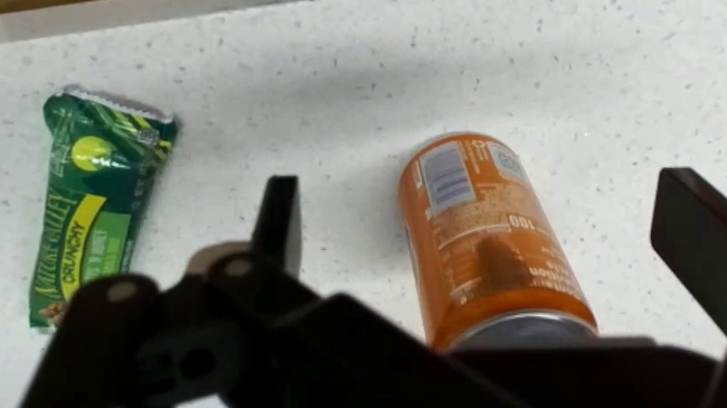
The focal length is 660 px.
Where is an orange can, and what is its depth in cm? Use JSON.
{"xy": [503, 301], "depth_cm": 21.2}
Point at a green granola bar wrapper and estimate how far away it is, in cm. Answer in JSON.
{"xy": [113, 136], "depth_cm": 26.6}
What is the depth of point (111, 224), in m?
0.272
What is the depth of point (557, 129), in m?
0.294
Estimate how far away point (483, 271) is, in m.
0.224
